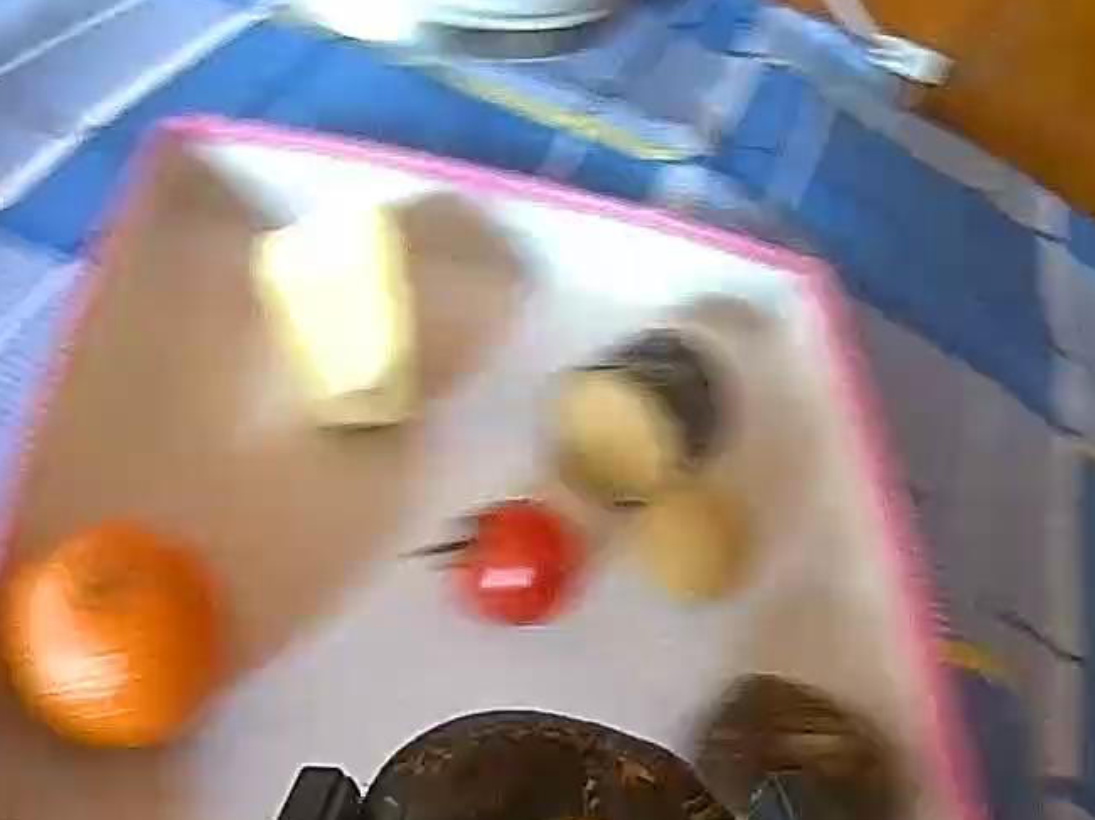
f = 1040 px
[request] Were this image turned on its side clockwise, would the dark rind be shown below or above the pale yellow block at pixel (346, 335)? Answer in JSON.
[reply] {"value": "below"}
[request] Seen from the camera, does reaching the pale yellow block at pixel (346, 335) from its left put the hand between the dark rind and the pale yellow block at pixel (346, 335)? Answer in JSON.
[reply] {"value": "no"}
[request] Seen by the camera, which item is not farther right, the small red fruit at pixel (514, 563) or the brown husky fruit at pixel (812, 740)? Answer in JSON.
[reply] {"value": "the small red fruit"}
